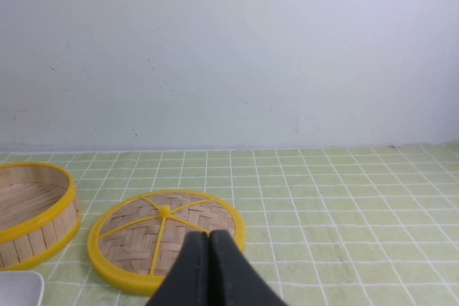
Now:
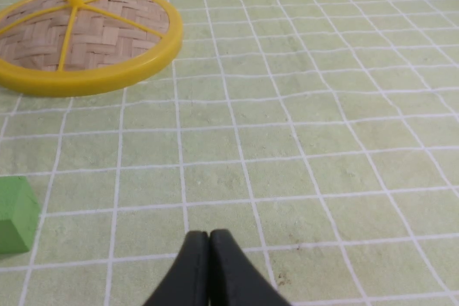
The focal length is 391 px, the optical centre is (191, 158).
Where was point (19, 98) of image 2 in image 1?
[118, 296]
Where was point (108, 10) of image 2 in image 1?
[188, 219]
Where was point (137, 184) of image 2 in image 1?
out of view
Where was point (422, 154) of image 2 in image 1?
out of view
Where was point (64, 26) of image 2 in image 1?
[156, 234]
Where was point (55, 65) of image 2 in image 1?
[147, 270]
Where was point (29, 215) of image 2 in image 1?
out of view
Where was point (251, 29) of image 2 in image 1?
[302, 234]
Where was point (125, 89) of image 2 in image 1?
hidden
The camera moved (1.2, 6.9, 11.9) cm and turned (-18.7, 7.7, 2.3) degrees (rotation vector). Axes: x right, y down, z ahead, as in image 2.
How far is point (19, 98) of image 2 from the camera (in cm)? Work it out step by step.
Same point in image 1: (118, 296)
Lens distortion: small
Without the rotation = (118, 296) rotated by (18.7, -7.7, -2.3) degrees = (71, 169)
Parallax in y = 169 − 98 = 71 px
Pixels from centre = 169 − 158 = 11 px
Depth = (focal length × move down − pixels from centre × move ahead) ÷ parallax = (391 × 6.9 − 11 × 11.9) ÷ 71 = (2697.9 − 130.9) ÷ 71 = 2567 ÷ 71 = 36.2 cm
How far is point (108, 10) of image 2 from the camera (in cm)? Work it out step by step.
Same point in image 1: (188, 219)
Lens distortion: small
Without the rotation = (188, 219) rotated by (18.7, -7.7, -2.3) degrees = (134, 91)
Parallax in y = 91 − 10 = 81 px
Pixels from centre = 91 − 158 = -67 px
Depth = (focal length × move down − pixels from centre × move ahead) ÷ parallax = (391 × 6.9 − (-67) × 11.9) ÷ 81 = (2697.9 − (-797.3)) ÷ 81 = 3495.2 ÷ 81 = 43.2 cm
